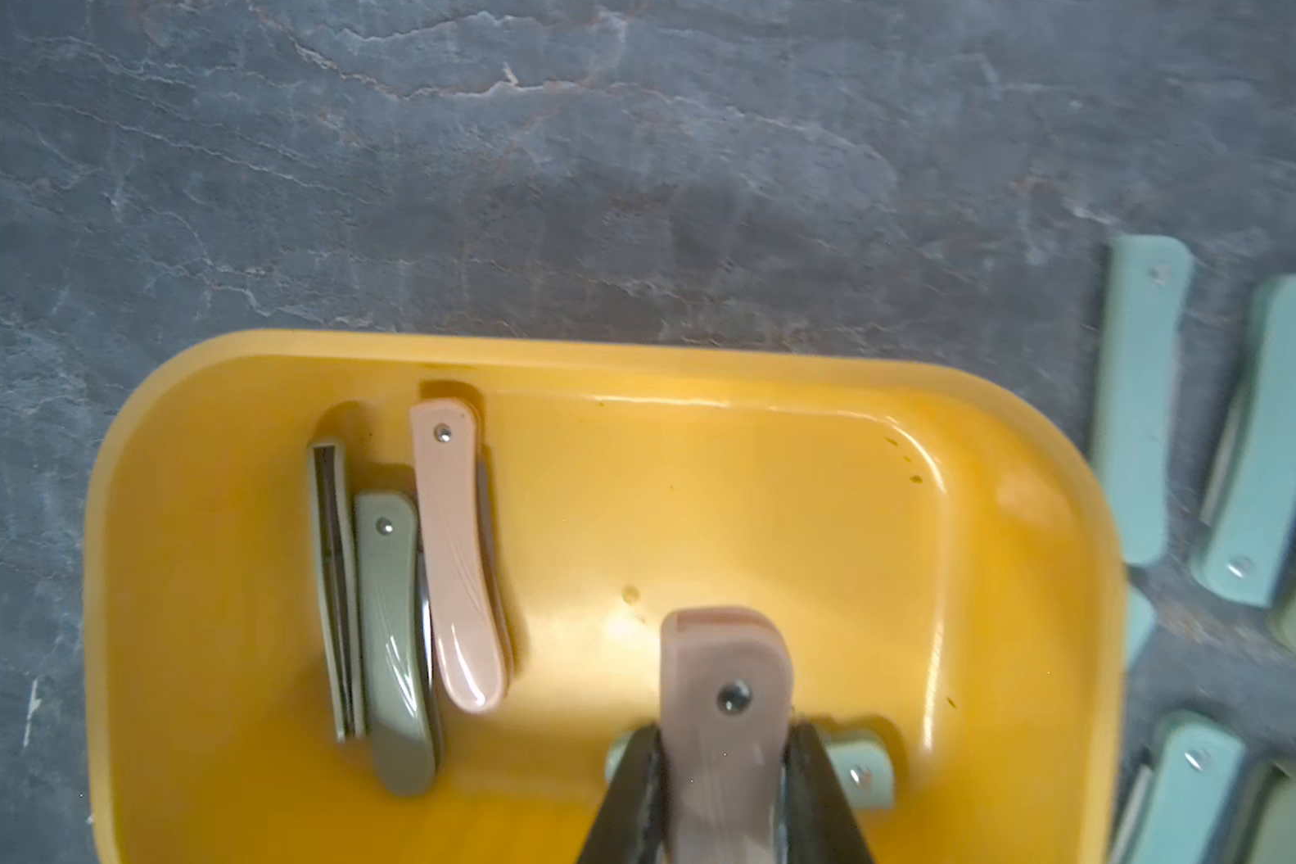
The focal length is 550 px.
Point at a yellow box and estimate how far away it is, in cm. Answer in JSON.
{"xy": [867, 497], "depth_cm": 18.9}
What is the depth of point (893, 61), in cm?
18.3
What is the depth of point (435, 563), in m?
0.187
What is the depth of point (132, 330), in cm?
20.2
